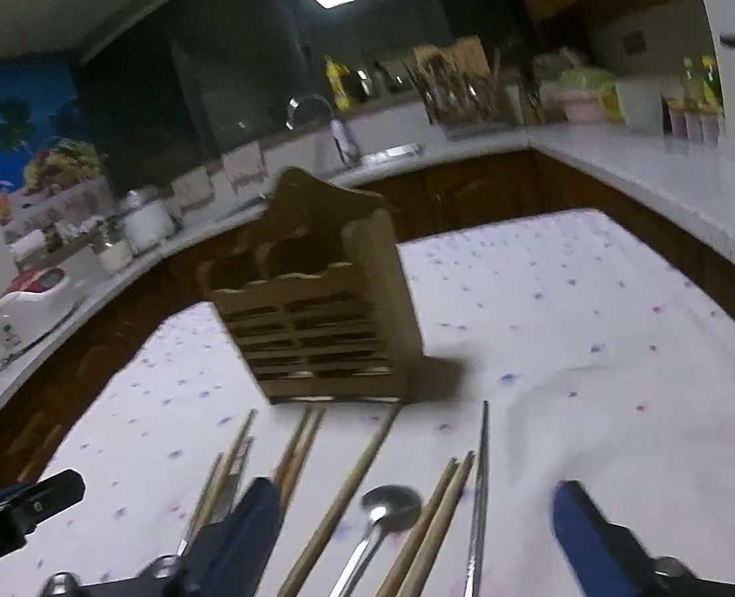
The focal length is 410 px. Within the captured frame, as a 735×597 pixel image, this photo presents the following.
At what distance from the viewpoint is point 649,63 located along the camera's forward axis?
103.8cm

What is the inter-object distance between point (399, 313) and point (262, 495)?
0.713ft

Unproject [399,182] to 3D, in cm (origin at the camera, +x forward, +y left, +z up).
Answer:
(127.9, -9.3, 37.2)

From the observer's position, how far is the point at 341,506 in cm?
22.8

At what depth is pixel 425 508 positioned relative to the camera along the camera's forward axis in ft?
0.678

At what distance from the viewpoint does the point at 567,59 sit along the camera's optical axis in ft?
4.750

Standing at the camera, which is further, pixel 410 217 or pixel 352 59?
pixel 352 59

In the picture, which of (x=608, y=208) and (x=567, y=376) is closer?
(x=567, y=376)

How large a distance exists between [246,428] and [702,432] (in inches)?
13.64

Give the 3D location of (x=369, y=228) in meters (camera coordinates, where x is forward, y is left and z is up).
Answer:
(0.270, -0.001, 0.046)

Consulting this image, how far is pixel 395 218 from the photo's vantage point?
1331 mm

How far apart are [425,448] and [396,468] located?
0.074 ft

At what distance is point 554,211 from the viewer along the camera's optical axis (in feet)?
3.507

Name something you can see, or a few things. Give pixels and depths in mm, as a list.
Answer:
- small steel spoon [338,589]: 176 mm
- thin steel chopstick [472,576]: 159 mm
- white flower-dotted tablecloth [639,382]: 229 mm
- slatted wooden utensil holder [325,327]: 291 mm

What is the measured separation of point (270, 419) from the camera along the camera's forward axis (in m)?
0.337

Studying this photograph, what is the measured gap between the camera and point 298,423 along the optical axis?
0.318 meters

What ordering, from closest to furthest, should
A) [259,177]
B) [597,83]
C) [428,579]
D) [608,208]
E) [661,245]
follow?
[428,579]
[661,245]
[608,208]
[597,83]
[259,177]

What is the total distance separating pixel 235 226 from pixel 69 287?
633 mm
